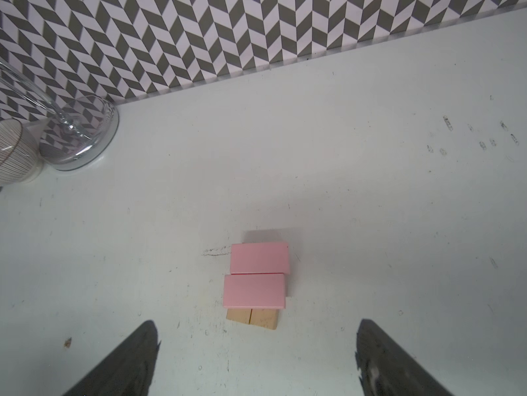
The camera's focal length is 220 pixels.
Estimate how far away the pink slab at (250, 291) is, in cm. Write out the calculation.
Physical size ≈ 5.8 cm
Opposite edges: (223, 291), (285, 291)
Apparent size = 285 - 223 = 62 px
Distance = focal length · physical size / apparent size = 220 · 5.8 / 62 = 20.6 cm
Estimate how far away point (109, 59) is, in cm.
36.1
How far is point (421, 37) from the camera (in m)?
0.308
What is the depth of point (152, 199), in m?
0.311
